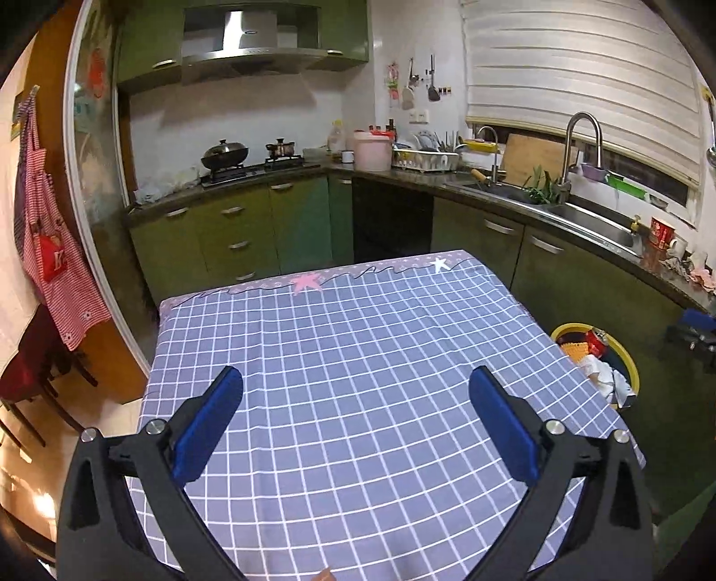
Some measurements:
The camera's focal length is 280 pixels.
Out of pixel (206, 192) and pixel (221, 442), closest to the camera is pixel (221, 442).
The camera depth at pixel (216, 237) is 1.41 m.
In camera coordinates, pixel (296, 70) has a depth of 1.48 m.
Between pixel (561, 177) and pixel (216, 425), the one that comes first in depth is pixel (216, 425).
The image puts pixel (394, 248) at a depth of 1.31 m.
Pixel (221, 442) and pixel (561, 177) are 1.30 m apart.
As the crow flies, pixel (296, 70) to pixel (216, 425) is 2.21 m.
